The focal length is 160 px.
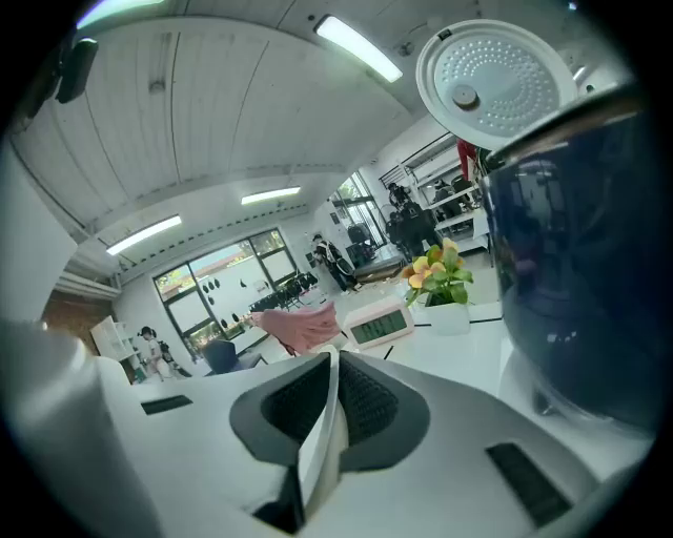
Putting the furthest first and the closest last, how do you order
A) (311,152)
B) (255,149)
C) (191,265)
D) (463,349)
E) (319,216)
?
(319,216) → (191,265) → (311,152) → (255,149) → (463,349)

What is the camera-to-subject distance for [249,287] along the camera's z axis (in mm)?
3729

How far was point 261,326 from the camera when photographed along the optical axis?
4.403 feet

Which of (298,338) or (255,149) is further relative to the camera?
(255,149)

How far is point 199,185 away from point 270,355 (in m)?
3.016

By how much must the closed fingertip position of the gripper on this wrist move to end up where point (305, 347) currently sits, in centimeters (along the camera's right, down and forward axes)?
(-27.2, 60.5, 123.1)

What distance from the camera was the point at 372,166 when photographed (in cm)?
619.9

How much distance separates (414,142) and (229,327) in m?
8.442

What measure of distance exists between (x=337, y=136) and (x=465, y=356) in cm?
327.8

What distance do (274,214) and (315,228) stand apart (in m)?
1.348

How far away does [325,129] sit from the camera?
1.993 m

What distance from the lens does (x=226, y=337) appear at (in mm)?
3181

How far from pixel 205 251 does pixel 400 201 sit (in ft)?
15.259

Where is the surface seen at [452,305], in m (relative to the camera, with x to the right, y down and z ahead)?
(0.172, 0.046, 0.203)

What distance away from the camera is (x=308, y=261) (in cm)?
418.6

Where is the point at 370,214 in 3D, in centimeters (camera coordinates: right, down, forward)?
(139.3, -242.2, 618.1)

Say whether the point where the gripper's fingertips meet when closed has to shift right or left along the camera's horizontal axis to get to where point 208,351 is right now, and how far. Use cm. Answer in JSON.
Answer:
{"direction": "left", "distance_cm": 139.4}

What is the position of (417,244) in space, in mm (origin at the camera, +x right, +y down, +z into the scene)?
(1107, -406, 2003)

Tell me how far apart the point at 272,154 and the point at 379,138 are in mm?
2176

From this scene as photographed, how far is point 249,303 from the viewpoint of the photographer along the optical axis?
11.996ft

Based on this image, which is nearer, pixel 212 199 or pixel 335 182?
pixel 212 199

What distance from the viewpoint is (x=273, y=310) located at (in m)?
1.242

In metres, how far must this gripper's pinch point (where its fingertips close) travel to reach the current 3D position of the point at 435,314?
0.207

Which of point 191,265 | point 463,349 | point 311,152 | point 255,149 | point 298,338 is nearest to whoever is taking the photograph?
point 463,349

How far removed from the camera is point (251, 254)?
3.891m

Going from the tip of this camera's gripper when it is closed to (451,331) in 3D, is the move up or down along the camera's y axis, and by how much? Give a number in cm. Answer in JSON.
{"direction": "down", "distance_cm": 4.3}
